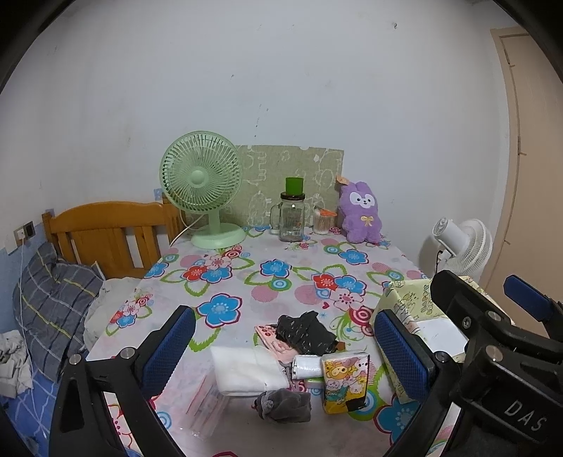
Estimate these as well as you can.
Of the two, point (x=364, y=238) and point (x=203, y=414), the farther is point (x=364, y=238).
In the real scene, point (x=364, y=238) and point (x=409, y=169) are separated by 14.5 inches, point to point.
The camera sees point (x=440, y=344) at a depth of 10.5 inches.
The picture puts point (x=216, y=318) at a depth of 13.8 inches.
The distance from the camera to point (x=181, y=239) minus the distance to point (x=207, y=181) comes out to 6.7 inches.
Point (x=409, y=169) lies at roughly 27.9 inches from the camera.
